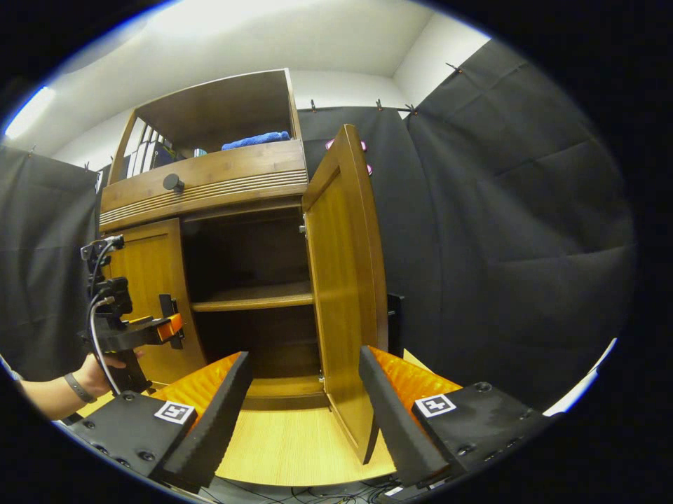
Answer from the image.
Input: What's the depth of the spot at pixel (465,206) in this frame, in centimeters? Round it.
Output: Roughly 95cm.
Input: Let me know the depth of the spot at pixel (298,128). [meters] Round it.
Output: Around 0.50m.
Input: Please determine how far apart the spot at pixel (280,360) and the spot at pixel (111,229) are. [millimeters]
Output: Around 775mm, point to point.
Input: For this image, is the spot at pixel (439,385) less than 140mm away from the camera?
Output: yes
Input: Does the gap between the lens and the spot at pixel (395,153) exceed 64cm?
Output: yes
